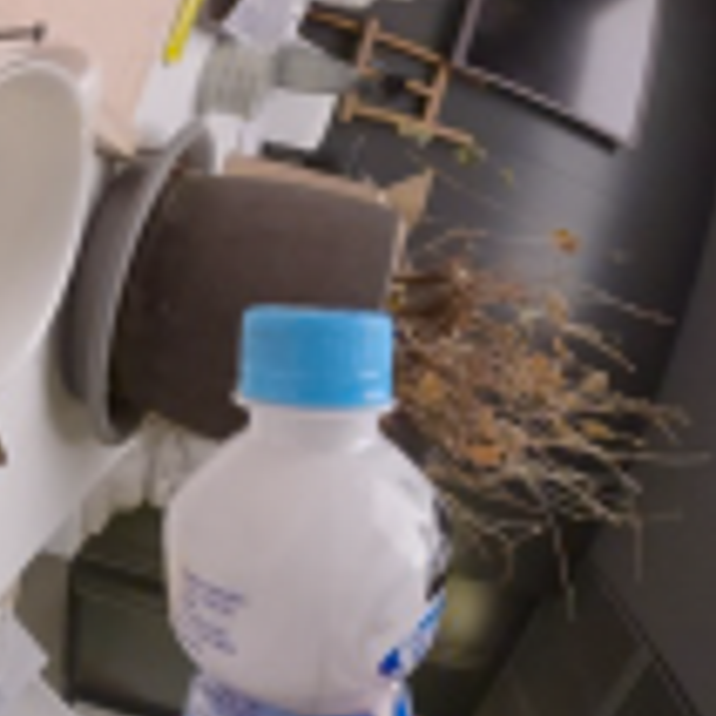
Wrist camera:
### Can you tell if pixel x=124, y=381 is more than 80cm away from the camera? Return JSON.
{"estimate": false}

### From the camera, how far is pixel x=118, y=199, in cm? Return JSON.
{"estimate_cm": 35.5}

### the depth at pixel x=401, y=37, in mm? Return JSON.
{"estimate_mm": 2356}

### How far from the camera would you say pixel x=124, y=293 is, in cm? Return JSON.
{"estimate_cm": 38.1}

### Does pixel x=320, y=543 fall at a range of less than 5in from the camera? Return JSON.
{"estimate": true}

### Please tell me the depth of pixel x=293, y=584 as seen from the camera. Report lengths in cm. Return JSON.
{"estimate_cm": 8.0}

